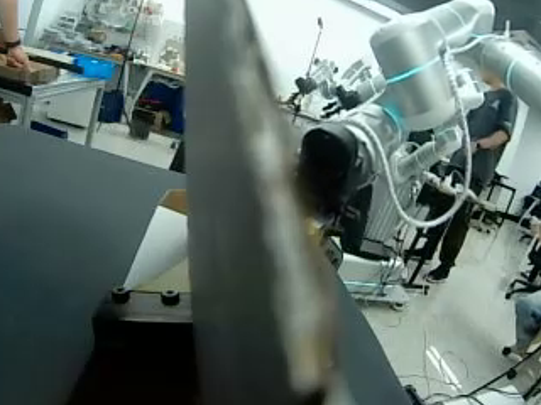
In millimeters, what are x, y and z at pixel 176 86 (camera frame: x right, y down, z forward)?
(-1085, -1345, 3897)

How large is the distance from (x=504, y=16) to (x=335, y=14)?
2.74m

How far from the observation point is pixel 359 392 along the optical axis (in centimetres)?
32.1

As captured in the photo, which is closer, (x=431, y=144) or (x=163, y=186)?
(x=163, y=186)

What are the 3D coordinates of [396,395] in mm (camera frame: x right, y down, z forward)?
(140, 211, 325)

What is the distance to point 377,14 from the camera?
463.2cm

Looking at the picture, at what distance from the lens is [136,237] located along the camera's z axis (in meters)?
0.45

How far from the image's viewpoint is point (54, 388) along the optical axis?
0.20 metres

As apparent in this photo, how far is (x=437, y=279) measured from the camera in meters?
2.44

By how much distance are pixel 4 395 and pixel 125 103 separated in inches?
163.09

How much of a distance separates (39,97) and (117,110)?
278.7cm

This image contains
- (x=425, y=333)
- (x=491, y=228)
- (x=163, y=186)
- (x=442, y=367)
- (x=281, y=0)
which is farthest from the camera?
(x=491, y=228)

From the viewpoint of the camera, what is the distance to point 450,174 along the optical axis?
2.12m

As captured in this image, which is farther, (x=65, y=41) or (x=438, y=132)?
(x=65, y=41)

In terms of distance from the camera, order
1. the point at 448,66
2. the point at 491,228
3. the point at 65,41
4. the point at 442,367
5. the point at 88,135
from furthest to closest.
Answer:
the point at 491,228 > the point at 65,41 > the point at 88,135 > the point at 442,367 > the point at 448,66

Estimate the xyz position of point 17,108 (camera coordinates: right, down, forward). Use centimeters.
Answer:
(-150.8, -51.3, 169.3)

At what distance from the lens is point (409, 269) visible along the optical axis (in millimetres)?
2314

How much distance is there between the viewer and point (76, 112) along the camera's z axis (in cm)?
312.2

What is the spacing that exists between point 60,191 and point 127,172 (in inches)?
7.05

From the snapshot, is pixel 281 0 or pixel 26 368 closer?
pixel 26 368

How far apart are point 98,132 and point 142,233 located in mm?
3271

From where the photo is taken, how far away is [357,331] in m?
0.42

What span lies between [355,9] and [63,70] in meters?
4.41
